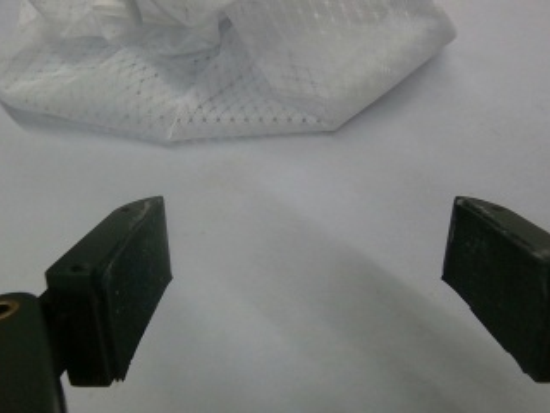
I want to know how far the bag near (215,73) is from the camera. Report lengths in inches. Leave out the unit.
7.4

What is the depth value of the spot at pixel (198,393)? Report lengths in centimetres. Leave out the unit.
12.9

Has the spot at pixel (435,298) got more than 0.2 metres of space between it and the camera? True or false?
false

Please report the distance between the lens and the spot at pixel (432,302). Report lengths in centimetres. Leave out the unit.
12.8

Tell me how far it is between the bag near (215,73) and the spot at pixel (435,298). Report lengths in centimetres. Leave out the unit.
14.5

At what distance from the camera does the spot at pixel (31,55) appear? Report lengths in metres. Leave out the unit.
0.203

